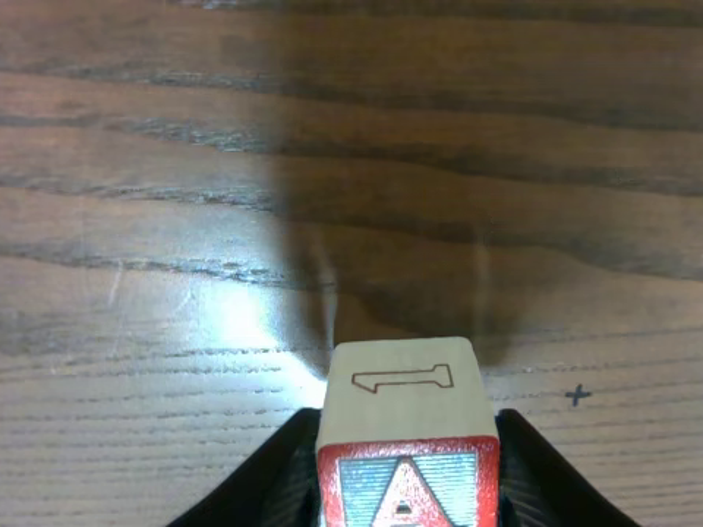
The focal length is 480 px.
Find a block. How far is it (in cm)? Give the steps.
Location: (407, 445)
Endpoints: (320, 432), (495, 432)
Size in pixels = 495 − 320 = 175 px
Actual size ≈ 2.8 cm
Distance from the camera = focal length × actual size / size in pixels = 480 × 2.8 / 175 = 7.7 cm
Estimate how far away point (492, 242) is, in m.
0.095
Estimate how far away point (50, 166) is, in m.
0.085
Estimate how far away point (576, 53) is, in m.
0.082
